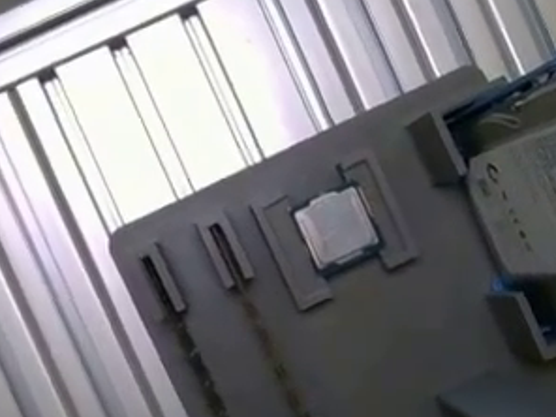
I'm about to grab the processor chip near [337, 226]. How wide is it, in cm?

Approx. 3.3 cm.

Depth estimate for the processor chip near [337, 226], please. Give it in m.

Approx. 0.357 m.

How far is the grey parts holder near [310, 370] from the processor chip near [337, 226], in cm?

Approx. 7.3 cm.

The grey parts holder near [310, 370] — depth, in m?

Approx. 0.370 m.

